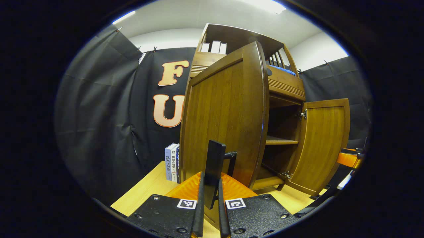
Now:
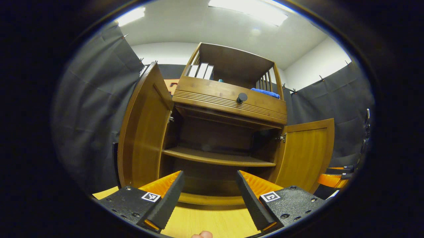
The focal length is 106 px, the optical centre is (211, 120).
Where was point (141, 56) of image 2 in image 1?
[138, 44]
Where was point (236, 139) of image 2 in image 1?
hidden
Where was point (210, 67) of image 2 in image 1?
[224, 45]
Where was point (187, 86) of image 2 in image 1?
[205, 61]
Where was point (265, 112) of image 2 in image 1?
[287, 88]
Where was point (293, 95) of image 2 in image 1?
[300, 75]
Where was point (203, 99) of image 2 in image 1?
hidden
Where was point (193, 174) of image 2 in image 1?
hidden
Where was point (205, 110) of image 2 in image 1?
hidden
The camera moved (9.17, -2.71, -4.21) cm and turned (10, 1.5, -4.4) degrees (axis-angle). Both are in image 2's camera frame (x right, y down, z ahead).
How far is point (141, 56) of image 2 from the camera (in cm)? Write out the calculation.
Match in image 1: (138, 44)
Lens distortion: too large to triangulate
Depth by eye ≈ 143.6 cm
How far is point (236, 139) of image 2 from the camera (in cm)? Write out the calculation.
Match in image 1: hidden, so can't triangulate
Depth by eye ≈ 74.0 cm
